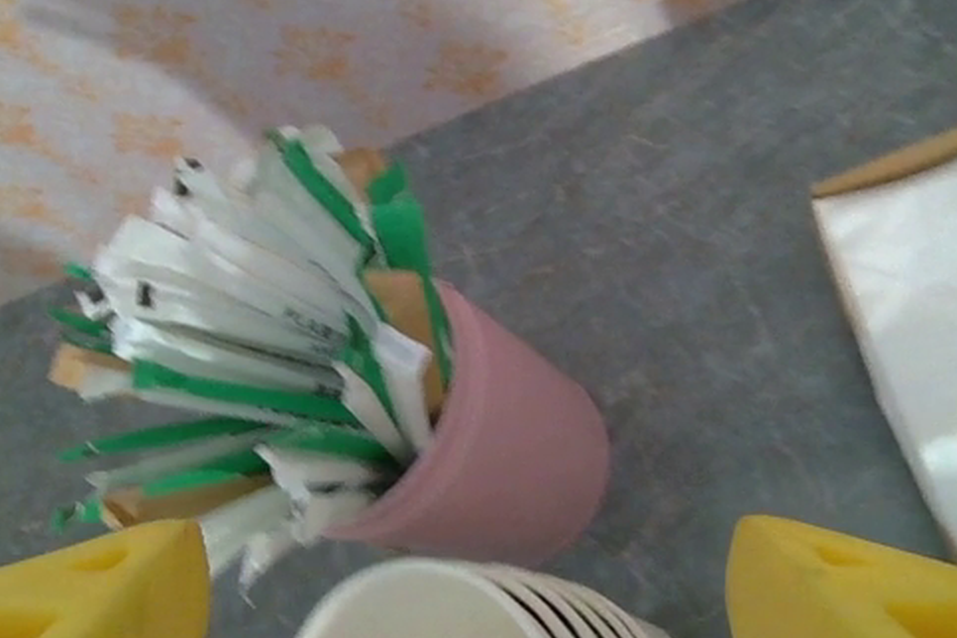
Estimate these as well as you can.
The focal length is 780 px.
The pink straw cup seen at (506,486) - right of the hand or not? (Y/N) Y.
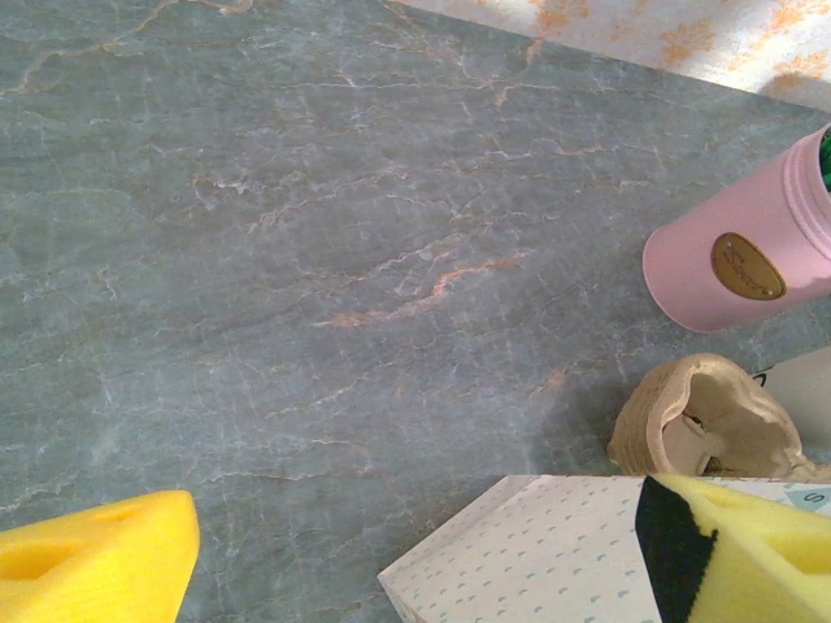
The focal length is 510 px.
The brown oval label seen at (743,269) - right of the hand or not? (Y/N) Y.
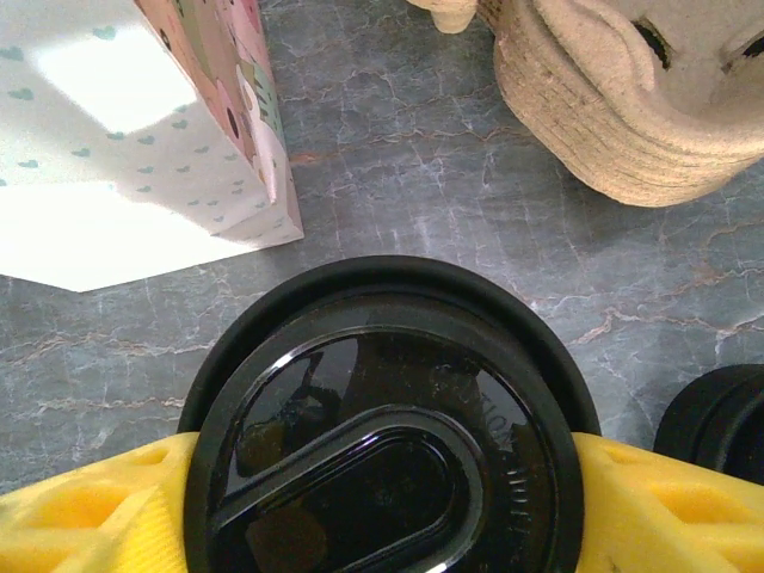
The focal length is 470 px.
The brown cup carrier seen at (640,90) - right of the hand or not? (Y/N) Y.
